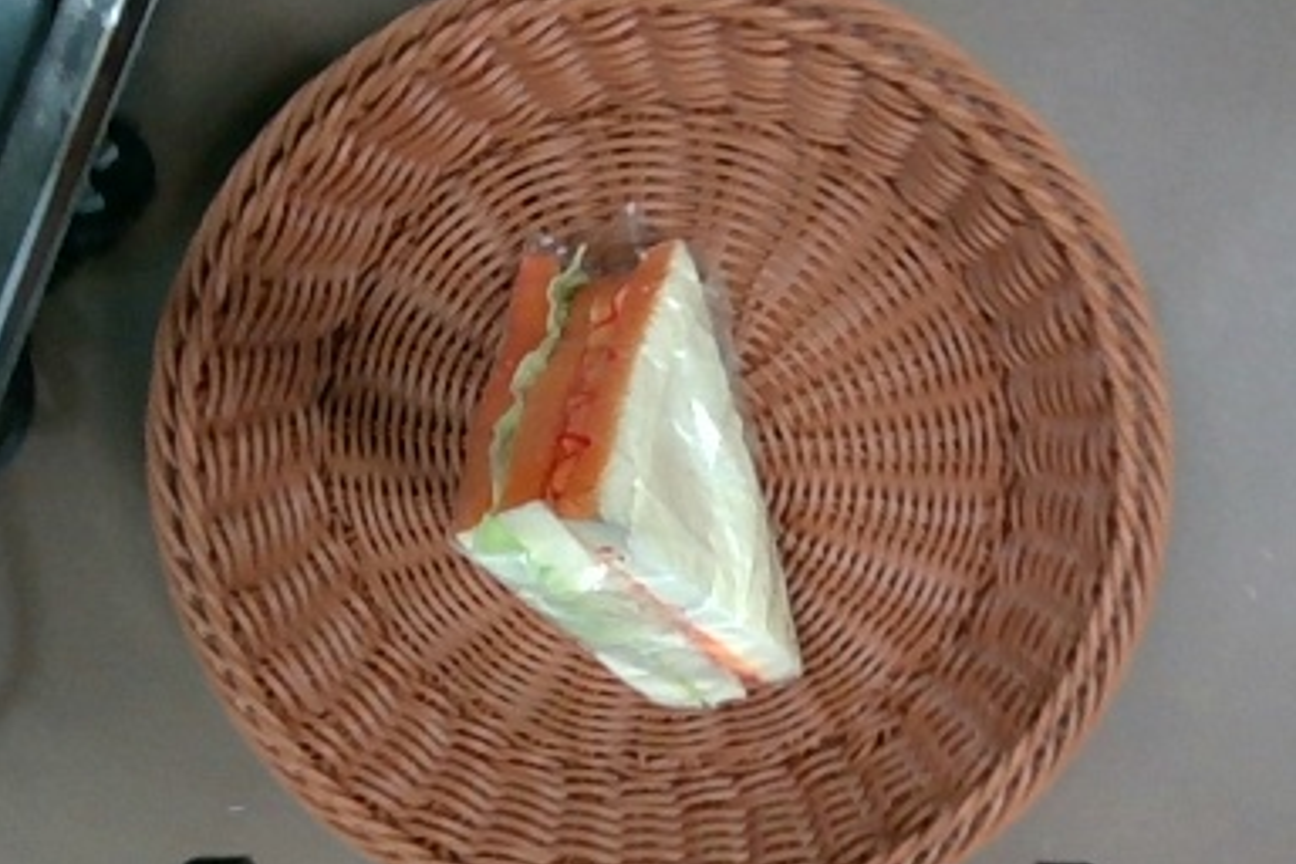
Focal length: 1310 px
For the sentence 'the basket at (956, 403) is ___ than the sandwich', which word would give a correct statement, smaller or bigger?
Bigger.

To centre the basket at (956, 403) in the shot, which way should the camera pan, right or left?
Right.

